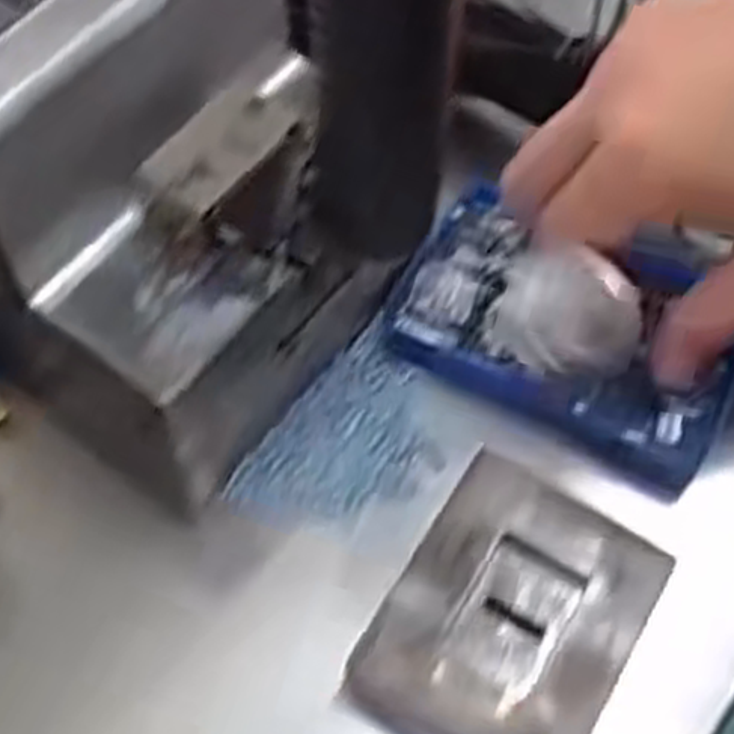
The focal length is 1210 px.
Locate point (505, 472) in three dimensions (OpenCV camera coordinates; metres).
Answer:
(0.041, 0.030, 0.372)

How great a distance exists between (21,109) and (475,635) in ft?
0.638

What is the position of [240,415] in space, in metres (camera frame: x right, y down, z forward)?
(-0.040, 0.014, 0.380)

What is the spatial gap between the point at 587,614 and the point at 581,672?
0.052 feet

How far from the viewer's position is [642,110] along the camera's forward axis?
32.7 centimetres

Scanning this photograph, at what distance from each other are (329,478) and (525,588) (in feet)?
0.242

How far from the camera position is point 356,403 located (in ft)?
1.354

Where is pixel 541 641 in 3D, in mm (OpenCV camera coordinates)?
(49, 76, 358)

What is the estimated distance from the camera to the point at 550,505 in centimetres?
36.9

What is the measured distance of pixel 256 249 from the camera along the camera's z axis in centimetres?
35.0

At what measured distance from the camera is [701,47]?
33.0cm

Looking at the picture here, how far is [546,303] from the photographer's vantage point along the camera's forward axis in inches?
10.23

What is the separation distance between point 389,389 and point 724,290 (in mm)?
115

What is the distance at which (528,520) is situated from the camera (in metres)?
0.367

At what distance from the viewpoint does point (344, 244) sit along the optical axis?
1.165 feet

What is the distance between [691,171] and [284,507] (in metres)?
0.166

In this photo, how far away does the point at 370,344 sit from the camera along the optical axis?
421mm
